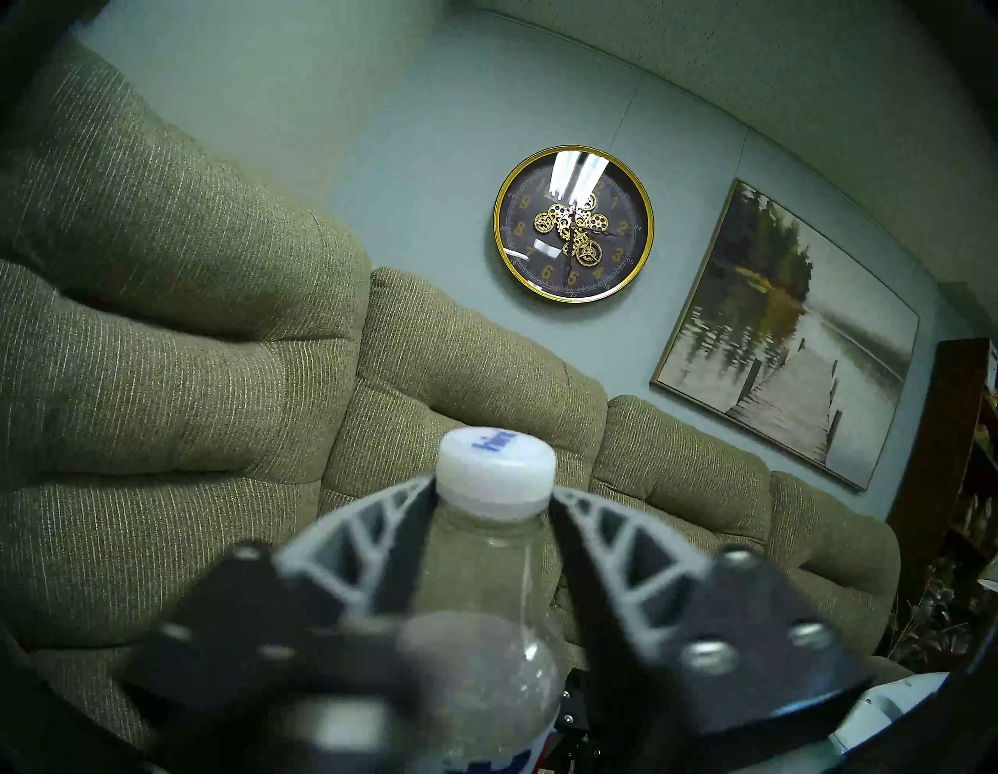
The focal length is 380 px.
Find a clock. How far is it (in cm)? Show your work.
Position in the image: (573, 224)
Endpoints: (493, 224), (653, 224)
Size in pixels = 653 - 493 = 160 px
Real size: about 59.3 cm
Depth = focal length * real size / size in pixels = 380 * 59.3 / 160 = 140.8 cm
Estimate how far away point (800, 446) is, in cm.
144.1
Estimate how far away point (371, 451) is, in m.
0.713
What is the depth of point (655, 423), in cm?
106.6
